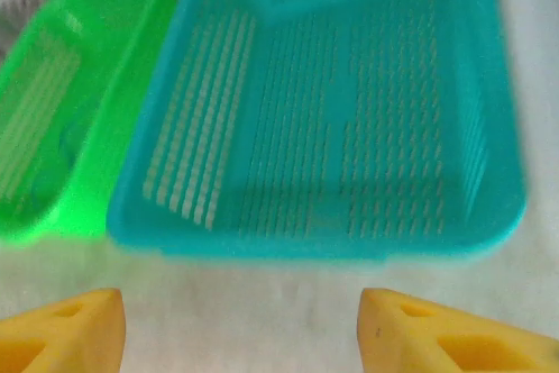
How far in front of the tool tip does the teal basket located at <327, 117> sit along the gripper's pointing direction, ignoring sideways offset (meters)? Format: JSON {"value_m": 0.300}
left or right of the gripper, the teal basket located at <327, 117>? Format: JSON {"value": "right"}
